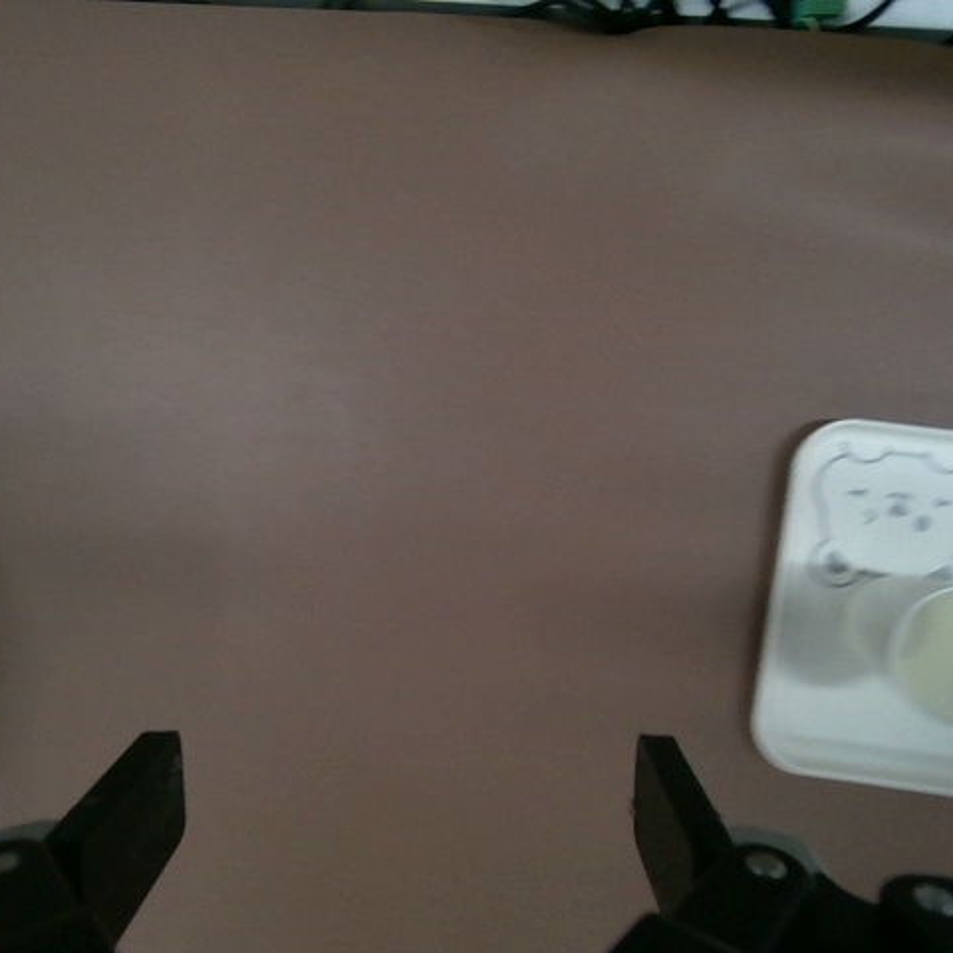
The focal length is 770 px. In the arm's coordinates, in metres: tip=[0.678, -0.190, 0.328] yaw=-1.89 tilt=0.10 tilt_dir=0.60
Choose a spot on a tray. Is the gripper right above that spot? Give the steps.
Tray: pixel (803, 596)
Spot straight below the gripper: (483, 566)
Gap right in the image ≈ 0.200 m
Gap up in the image ≈ -0.020 m
Image right, in the arm's axes = (cos(yaw), sin(yaw)) = (cos(-1.89), sin(-1.89)) = (-0.314, -0.949)
Image up, in the arm's axes = (-sin(yaw), cos(yaw)) = (0.949, -0.314)
Move = gap right × image right + gap up × image up = 0.200 × (-0.314, -0.949) + (-0.020) × (0.949, -0.314) = (-0.082, -0.184) m
Goal = tip + move = (0.678, -0.190) + (-0.082, -0.184) = (0.596, -0.374) m
Length of the move = √((-0.082)² + (-0.184)²) = 0.201 m
Lined up (within 0.02 m)? 0.201 ≥ 0.02, so no
